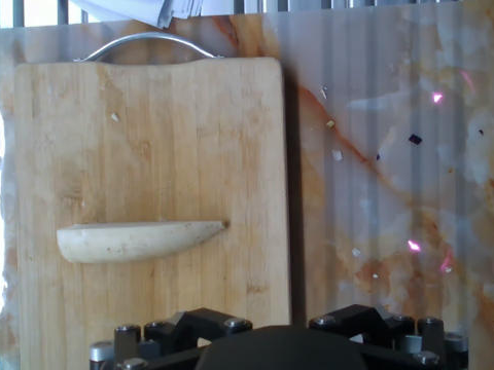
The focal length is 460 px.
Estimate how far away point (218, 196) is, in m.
0.411
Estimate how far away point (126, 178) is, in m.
0.410
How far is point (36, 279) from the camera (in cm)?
40.9
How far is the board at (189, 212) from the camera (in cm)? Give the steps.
Physical size: about 23.5 cm
Opposite edges: (19, 217), (286, 210)
Apparent size = sqrt((286 - 19)^2 + (217 - 210)^2) = 267 px
Distance from the camera = focal length * physical size / apparent size = 460 * 23.5 / 267 = 40.5 cm
